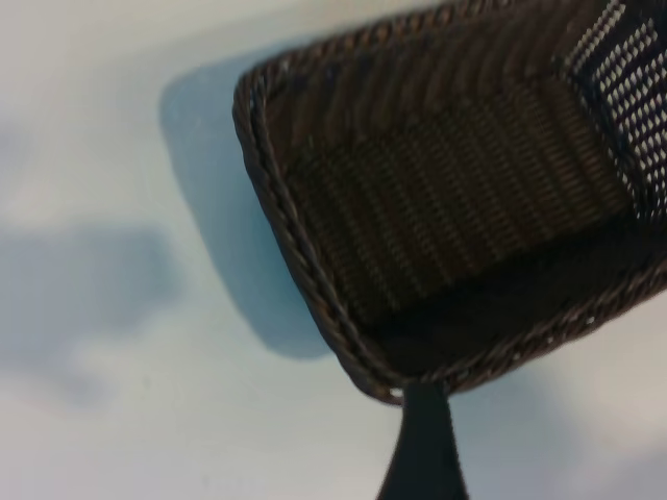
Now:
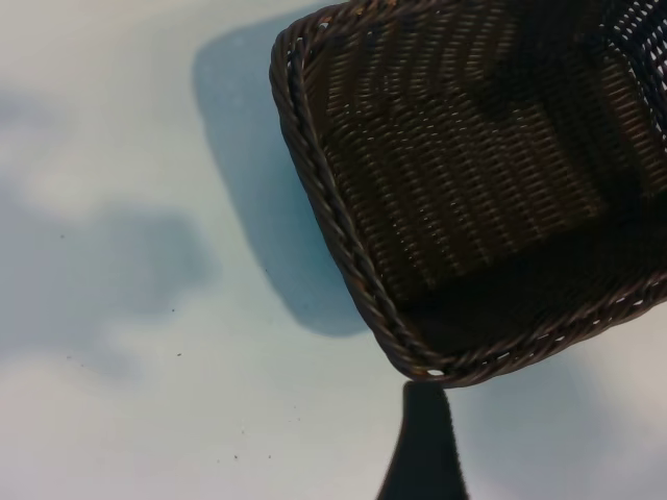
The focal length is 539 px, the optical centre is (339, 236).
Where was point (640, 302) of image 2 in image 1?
[592, 320]
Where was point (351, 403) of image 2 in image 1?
[321, 427]
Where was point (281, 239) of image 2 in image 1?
[250, 267]
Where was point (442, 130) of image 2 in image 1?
[403, 160]
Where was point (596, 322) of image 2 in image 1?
[550, 339]
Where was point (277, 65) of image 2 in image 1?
[240, 104]
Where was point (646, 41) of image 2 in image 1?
[596, 71]
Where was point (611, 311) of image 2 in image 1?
[564, 329]
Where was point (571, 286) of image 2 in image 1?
[526, 307]
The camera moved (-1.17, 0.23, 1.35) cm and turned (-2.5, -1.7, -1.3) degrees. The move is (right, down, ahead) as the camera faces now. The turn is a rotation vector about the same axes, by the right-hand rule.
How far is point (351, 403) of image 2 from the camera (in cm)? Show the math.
Same point in image 1: (321, 427)
Lens distortion: small
Corrected for the turn = (321, 427) rotated by (2.5, 1.7, 1.3) degrees = (333, 401)
Shift in x = 333 - 351 = -18 px
Pixels from centre = 333 - 339 = -6 px
Depth = (focal length · move right - pixels from centre · move ahead) / shift = (539 · (-1.17) - (-6) · 1.35) / (-18) = (-630.63 - (-8.1)) / (-18) = -622.53 / (-18) = 34.6 cm
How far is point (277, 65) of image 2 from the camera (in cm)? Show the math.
Same point in image 1: (240, 104)
Lens distortion: small
Corrected for the turn = (240, 104) rotated by (2.5, 1.7, 1.3) degrees = (259, 77)
Shift in x = 259 - 277 = -18 px
Pixels from centre = 259 - 339 = -80 px
Depth = (focal length · move right - pixels from centre · move ahead) / shift = (539 · (-1.17) - (-80) · 1.35) / (-18) = (-630.63 - (-108)) / (-18) = -522.63 / (-18) = 29.0 cm
